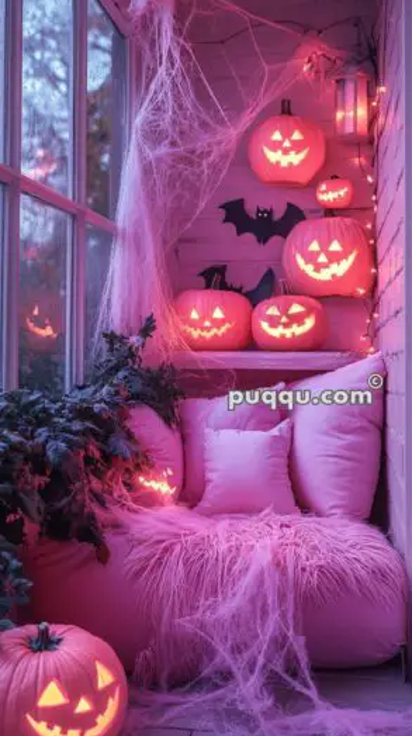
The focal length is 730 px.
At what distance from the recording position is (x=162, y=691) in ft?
5.82

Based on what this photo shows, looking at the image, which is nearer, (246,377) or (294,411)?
(294,411)

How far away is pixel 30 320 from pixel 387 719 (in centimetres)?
137

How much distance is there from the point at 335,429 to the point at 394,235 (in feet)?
2.20

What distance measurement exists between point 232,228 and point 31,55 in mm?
1291

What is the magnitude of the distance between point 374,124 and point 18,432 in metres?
2.02

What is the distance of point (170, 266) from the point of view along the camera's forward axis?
3153 millimetres

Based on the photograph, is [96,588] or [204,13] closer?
[96,588]

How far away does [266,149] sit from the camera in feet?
9.64

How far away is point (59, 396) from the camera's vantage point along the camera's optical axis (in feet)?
7.06

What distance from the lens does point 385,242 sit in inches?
98.2

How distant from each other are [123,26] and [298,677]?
2438mm

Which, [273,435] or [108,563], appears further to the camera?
[273,435]

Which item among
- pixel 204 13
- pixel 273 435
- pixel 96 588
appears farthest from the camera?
pixel 204 13

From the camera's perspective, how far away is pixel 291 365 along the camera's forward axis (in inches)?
113

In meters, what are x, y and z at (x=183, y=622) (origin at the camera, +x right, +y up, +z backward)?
(-0.06, -0.63, -1.79)

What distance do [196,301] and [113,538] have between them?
123cm

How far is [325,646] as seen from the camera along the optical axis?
6.14 ft

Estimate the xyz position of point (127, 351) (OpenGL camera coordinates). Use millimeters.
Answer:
(-271, 58, -2500)

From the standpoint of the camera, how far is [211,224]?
3.18 m

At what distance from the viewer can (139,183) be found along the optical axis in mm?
2681

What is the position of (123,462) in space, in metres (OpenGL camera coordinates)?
(-0.25, -0.28, -2.16)

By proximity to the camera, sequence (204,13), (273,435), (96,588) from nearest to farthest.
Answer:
(96,588)
(273,435)
(204,13)
